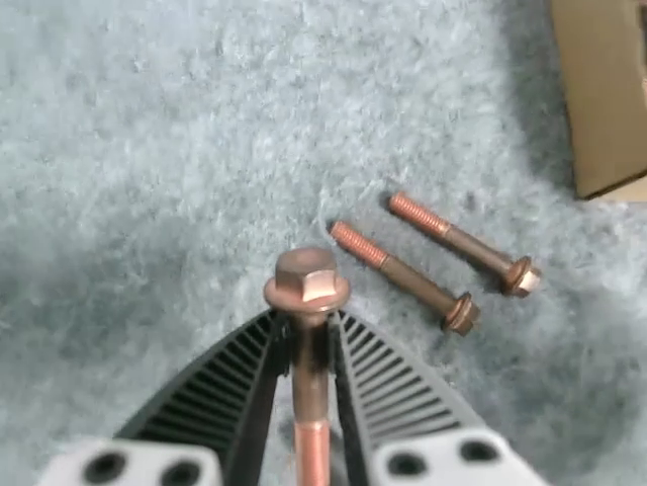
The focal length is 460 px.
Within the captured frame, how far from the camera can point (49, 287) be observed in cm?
19.6

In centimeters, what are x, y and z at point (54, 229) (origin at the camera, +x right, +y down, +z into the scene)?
(-11.8, -0.6, 20.1)

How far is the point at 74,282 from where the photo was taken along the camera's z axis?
0.646 ft

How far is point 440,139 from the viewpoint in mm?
220

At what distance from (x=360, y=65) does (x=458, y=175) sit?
2.86 inches

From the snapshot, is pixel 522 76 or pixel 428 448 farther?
pixel 522 76

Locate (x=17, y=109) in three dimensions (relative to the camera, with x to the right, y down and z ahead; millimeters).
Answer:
(-141, -61, 210)

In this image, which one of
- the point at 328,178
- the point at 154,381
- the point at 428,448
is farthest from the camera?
the point at 328,178

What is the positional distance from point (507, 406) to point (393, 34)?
18.3 cm

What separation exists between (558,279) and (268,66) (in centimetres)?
17.0

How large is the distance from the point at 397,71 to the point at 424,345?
0.435ft

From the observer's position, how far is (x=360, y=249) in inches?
7.92

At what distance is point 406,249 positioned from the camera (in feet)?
0.685

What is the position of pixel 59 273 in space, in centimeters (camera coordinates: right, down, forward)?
(-11.4, 1.3, 19.7)

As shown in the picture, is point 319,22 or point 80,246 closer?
point 80,246

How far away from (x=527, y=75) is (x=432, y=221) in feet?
0.313

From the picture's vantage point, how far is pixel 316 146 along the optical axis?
0.708ft

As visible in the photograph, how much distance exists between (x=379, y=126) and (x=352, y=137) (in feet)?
0.048

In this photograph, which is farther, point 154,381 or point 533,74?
point 533,74

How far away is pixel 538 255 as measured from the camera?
0.212 m

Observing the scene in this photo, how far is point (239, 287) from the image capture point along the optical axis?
201 mm

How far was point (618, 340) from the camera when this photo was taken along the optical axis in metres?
0.206

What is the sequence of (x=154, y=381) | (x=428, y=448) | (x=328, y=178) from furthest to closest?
(x=328, y=178) > (x=154, y=381) > (x=428, y=448)
